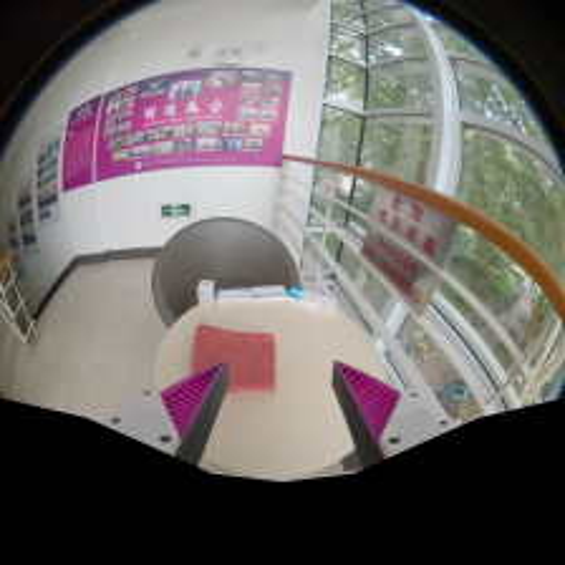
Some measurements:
How far would I have to move to get from the point at (x=354, y=190) to the point at (x=250, y=314) in a straight line? (in m) Reply in plain English. Close to 2.52 m.
How far would I have to move to get from the point at (x=303, y=435) to the point at (x=124, y=256) in a straight line? (in m) Reply in plain English. Close to 2.84 m.
How far would I have to move to get from the point at (x=155, y=341) to the point at (x=147, y=346) in a straight line? (in m) Reply in plain English. Close to 0.08 m.
Tell me the distance from the viewpoint to the point at (x=155, y=341). (in m) Reply in plain English. The point at (x=155, y=341) sits about 1.39 m away.
Has the point at (x=354, y=190) got more than 1 m of space between it and the camera? yes
Of the two, the point at (x=435, y=288) and the point at (x=147, y=346), which one is farther back? Reply in plain English. The point at (x=147, y=346) is the more distant one.
depth check: the point at (x=303, y=435) vs the point at (x=250, y=314), which is farther
Reply in plain English. My answer is the point at (x=250, y=314).
what depth is the point at (x=124, y=256) at
(in m) Reply in plain English. Somewhere near 2.25 m.
